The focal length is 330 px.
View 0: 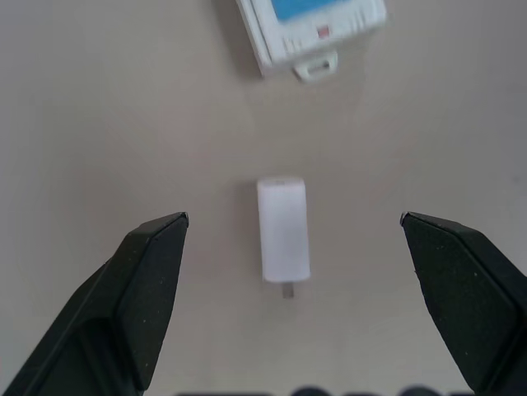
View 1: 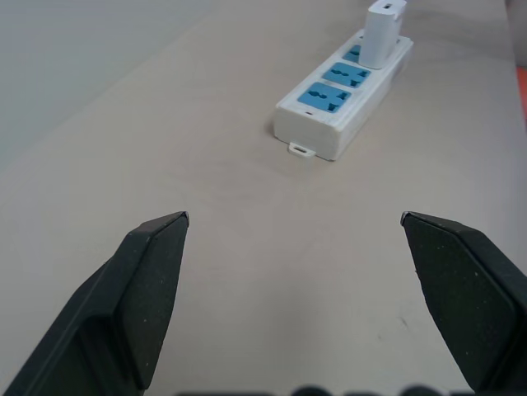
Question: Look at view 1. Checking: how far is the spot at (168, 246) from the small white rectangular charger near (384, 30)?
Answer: ~26.6 centimetres

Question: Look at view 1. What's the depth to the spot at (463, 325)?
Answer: ~7.2 centimetres

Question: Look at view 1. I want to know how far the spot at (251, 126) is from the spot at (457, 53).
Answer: ~26.2 centimetres

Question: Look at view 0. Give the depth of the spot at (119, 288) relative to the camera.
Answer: ~6.2 centimetres

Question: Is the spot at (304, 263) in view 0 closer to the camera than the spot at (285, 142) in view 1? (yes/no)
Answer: Yes

